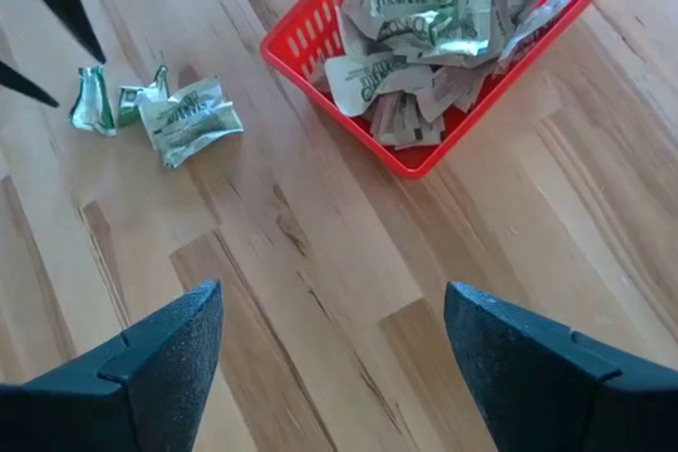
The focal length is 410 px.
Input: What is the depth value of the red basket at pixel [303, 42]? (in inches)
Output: 9.4 in, roughly.
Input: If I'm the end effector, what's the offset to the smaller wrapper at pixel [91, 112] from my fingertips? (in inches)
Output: 6.5 in left, 1.2 in up and 8.2 in forward.
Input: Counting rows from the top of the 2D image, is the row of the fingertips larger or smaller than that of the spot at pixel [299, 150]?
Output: The row number is larger for the fingertips.
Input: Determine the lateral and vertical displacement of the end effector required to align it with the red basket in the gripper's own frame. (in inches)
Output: 0.4 in left and 2.9 in up, then it's aligned.
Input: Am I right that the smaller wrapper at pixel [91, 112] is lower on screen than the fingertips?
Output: No.
